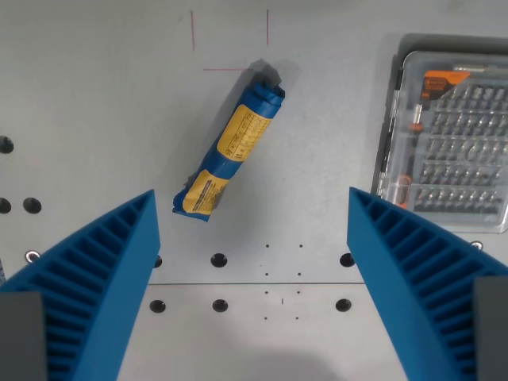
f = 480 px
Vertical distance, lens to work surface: 44.0 centimeters
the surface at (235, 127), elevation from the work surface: 3.1 centimeters
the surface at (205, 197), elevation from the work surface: 3.3 centimeters
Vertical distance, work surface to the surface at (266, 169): 0.0 centimeters
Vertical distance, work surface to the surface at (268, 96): 3.5 centimeters
